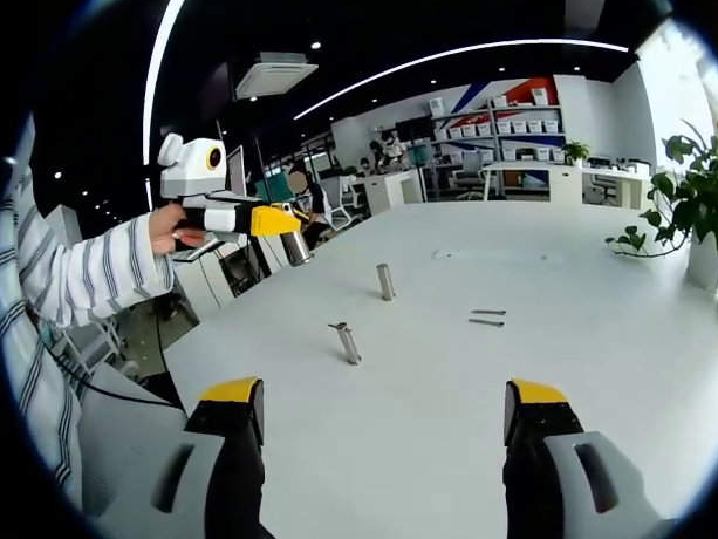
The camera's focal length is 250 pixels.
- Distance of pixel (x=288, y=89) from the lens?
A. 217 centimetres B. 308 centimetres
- B
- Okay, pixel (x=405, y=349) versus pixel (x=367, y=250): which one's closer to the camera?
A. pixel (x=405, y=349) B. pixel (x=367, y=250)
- A
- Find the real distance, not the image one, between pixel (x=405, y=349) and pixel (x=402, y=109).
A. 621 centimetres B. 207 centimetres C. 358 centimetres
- A
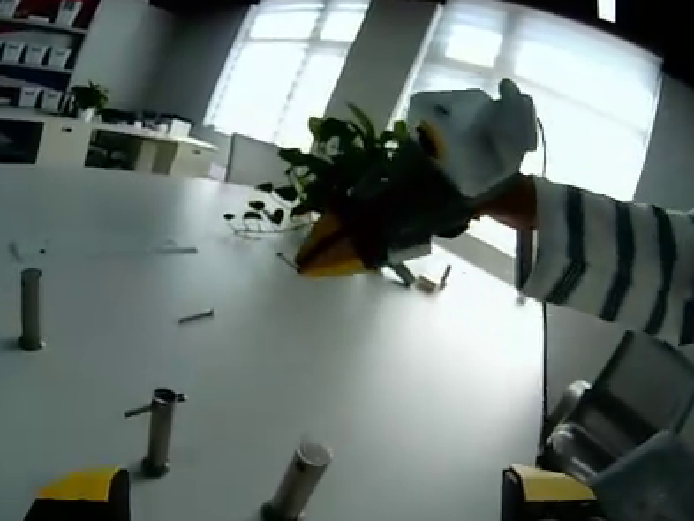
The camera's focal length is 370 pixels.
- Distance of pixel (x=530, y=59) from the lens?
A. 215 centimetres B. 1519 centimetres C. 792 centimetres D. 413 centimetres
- A
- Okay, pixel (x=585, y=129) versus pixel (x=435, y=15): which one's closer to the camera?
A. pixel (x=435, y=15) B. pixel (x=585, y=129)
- B
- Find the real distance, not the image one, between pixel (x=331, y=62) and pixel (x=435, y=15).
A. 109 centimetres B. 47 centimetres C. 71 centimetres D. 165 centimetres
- A
